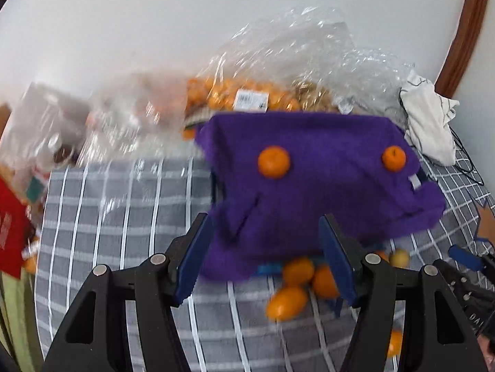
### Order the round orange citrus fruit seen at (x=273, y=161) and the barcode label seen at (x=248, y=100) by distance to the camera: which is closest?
round orange citrus fruit

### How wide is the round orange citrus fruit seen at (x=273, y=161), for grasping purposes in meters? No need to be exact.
0.04

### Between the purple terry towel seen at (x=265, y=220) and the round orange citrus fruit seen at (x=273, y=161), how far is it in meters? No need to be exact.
0.07

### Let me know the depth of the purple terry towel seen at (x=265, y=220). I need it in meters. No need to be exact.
0.24

